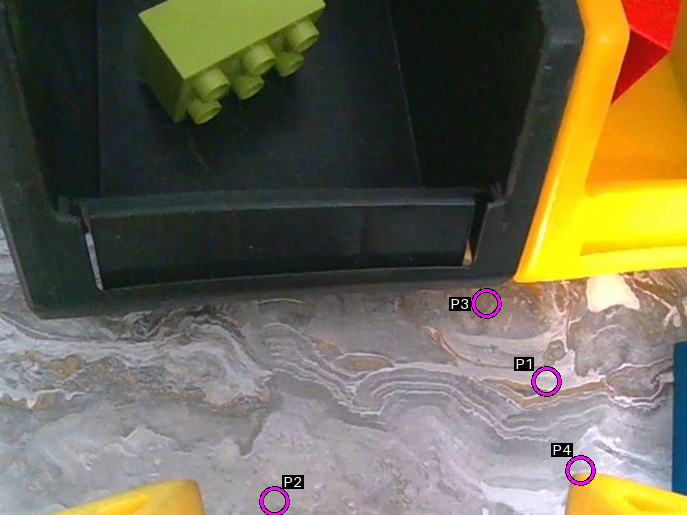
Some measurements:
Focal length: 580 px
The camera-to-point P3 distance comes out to 0.187 m.
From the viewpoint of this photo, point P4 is 0.175 m away.
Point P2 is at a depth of 0.154 m.
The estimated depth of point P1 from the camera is 0.183 m.
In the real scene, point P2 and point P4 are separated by 0.097 m, point to point.
